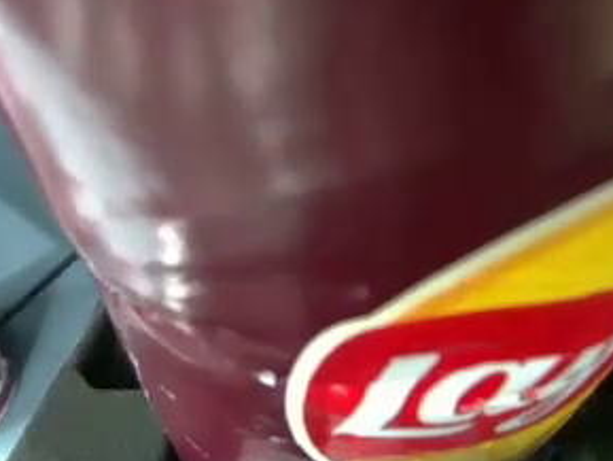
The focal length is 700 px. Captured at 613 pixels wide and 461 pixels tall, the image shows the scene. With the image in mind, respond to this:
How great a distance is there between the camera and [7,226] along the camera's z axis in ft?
1.170

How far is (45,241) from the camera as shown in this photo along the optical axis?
35.0 cm

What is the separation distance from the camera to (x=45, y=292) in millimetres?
332

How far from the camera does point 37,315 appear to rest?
32.3 centimetres
